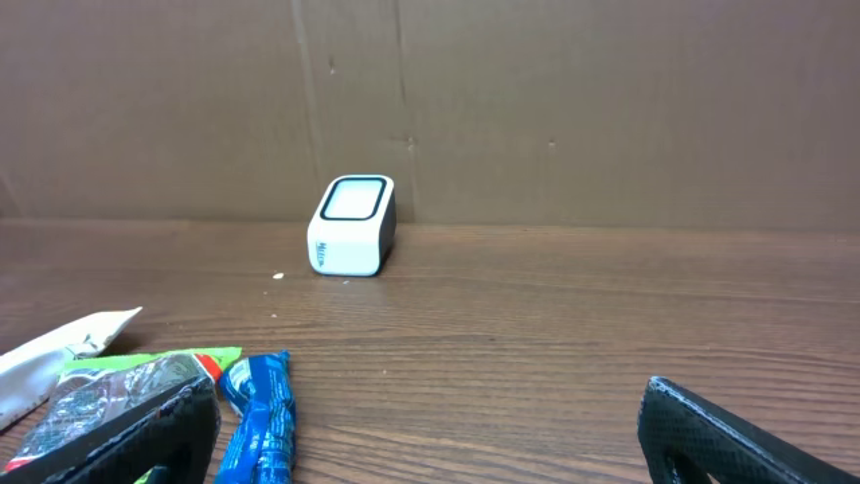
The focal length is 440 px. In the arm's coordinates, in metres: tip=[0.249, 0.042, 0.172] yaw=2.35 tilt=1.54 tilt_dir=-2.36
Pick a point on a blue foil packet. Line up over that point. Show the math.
Blue foil packet: pixel (258, 461)
Where the gripper would land: below the image
Gap right in the image ≈ -0.108 m
Gap up in the image ≈ 0.100 m
Image right, in the arm's axes = (cos(yaw), sin(yaw)) = (cos(2.35), sin(2.35)) = (-0.703, 0.711)
Image up, in the arm's axes = (-sin(yaw), cos(yaw)) = (-0.711, -0.703)
Move = gap right × image right + gap up × image up = -0.108 × (-0.703, 0.711) + 0.100 × (-0.711, -0.703) = (0.005, -0.147) m
Goal = tip + move = (0.249, 0.042) + (0.005, -0.147) = (0.254, -0.105) m
Distance to move = √(0.005² + (-0.147)²) = 0.147 m
Lined up already (within 0.02 m)? 0.147 ≥ 0.02, so no
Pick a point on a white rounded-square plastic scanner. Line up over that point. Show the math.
White rounded-square plastic scanner: pixel (354, 223)
Where the gripper would land: below the image
Gap right in the image ≈ -0.096 m
Gap up in the image ≈ 0.400 m
Image right, in the arm's axes = (cos(yaw), sin(yaw)) = (cos(2.35), sin(2.35)) = (-0.703, 0.711)
Image up, in the arm's axes = (-sin(yaw), cos(yaw)) = (-0.711, -0.703)
Move = gap right × image right + gap up × image up = -0.096 × (-0.703, 0.711) + 0.400 × (-0.711, -0.703) = (-0.217, -0.349) m
Goal = tip + move = (0.249, 0.042) + (-0.217, -0.349) = (0.032, -0.307) m
Distance to move = √((-0.217)² + (-0.349)²) = 0.411 m
Lined up already (within 0.02 m)? 0.411 ≥ 0.02, so no
